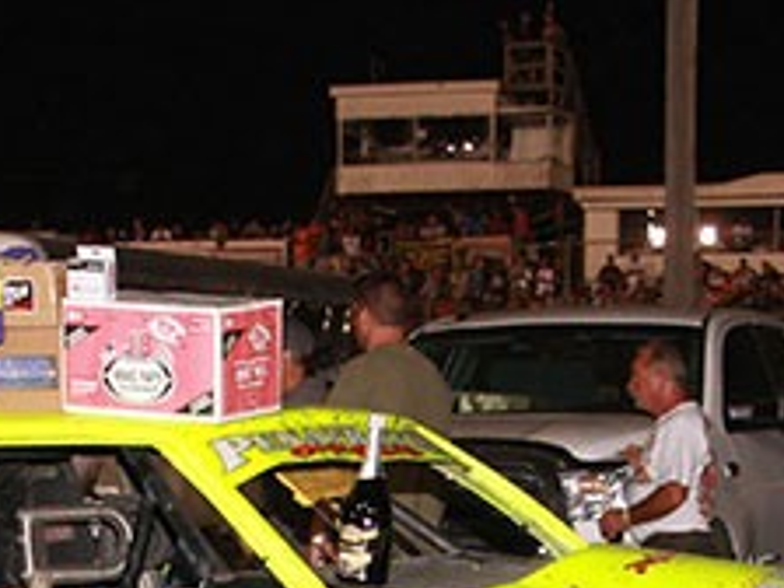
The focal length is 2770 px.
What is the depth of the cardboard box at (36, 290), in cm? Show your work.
Endpoints: (32, 261), (32, 326)
Actual size ≈ 18.0 cm
Size in the image = 326 − 261 = 65 px
Distance from the camera = focal length × actual size / size in the image = 2770 × 18.0 / 65 = 767.1 cm
